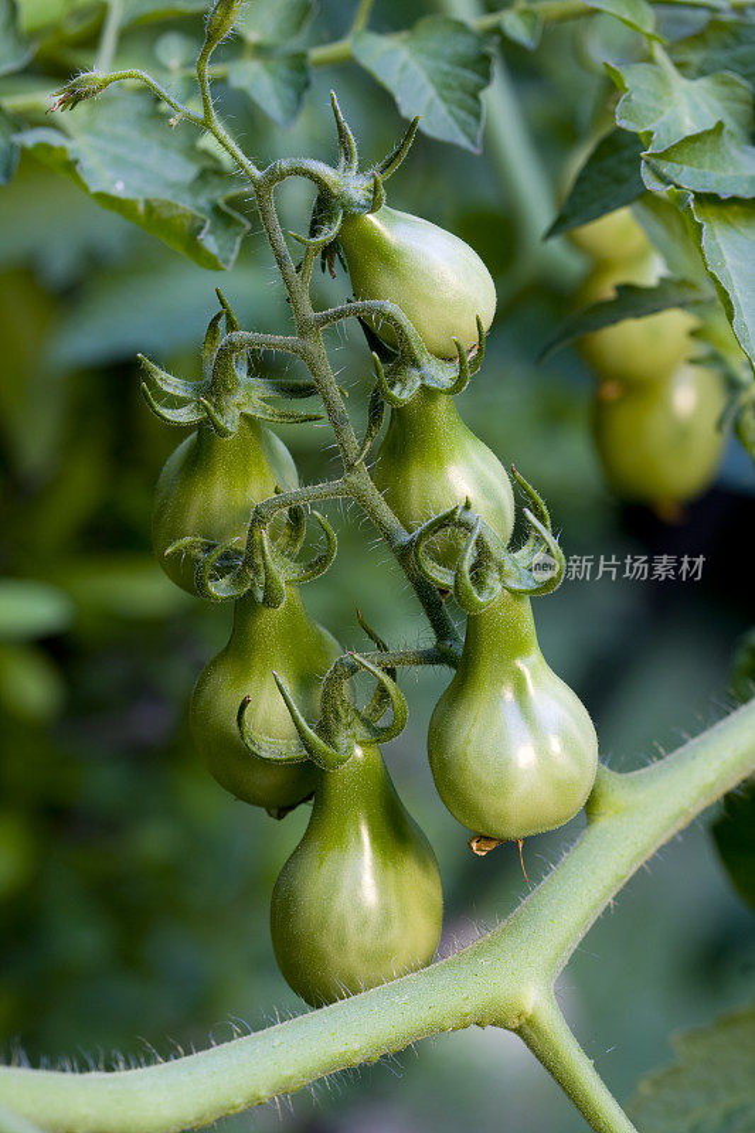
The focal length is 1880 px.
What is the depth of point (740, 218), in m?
0.35
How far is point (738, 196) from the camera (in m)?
0.35
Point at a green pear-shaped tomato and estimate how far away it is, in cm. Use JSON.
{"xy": [356, 888], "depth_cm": 31.1}
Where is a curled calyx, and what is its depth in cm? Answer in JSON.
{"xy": [227, 381], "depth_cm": 30.2}
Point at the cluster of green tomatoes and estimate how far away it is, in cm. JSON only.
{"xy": [482, 708], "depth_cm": 30.2}
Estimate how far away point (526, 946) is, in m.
0.32
